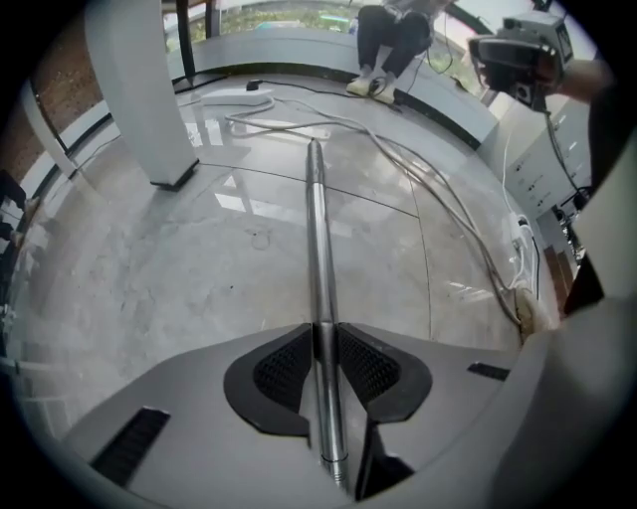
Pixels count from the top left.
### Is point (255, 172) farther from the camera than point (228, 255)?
Yes.

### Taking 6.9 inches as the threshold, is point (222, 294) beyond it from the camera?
No.

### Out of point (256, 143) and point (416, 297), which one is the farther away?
In this photo, of point (256, 143) and point (416, 297), the more distant one is point (256, 143).

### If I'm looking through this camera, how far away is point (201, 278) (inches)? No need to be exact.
Seen from the camera, point (201, 278) lies at a depth of 4 inches.

